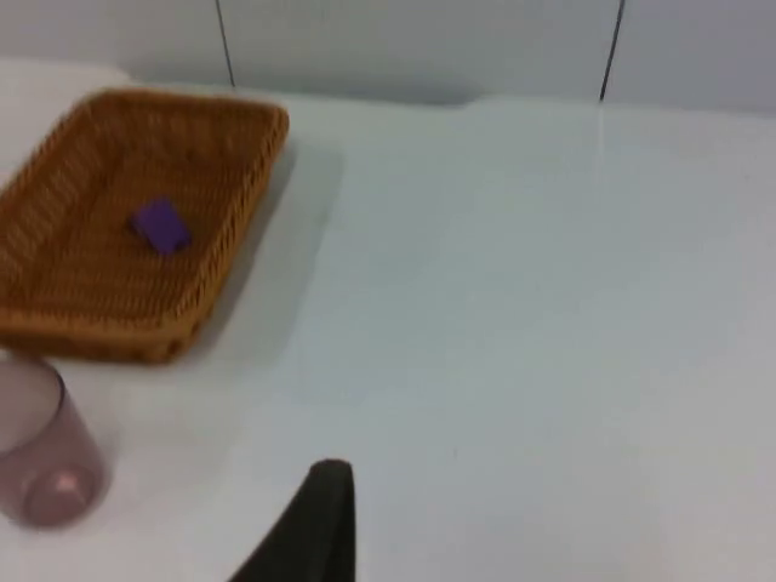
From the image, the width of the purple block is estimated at 3.5 centimeters.
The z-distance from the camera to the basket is 50.0 centimeters.
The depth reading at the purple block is 61.6 centimeters.
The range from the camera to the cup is 40.5 centimeters.
